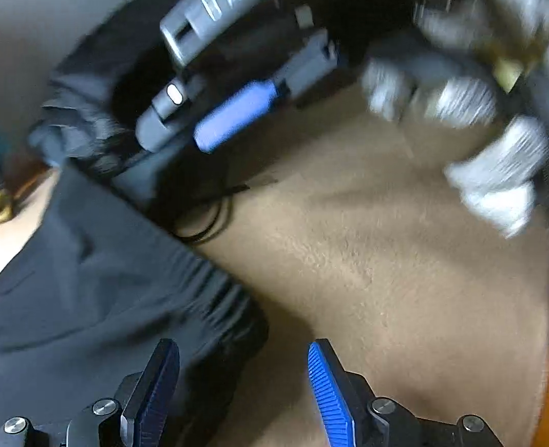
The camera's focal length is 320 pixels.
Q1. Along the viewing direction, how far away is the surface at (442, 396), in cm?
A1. 12.5 cm.

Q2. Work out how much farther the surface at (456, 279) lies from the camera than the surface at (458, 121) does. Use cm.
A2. 7.4 cm.

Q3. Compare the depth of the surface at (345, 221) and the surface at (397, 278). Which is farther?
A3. The surface at (345, 221).

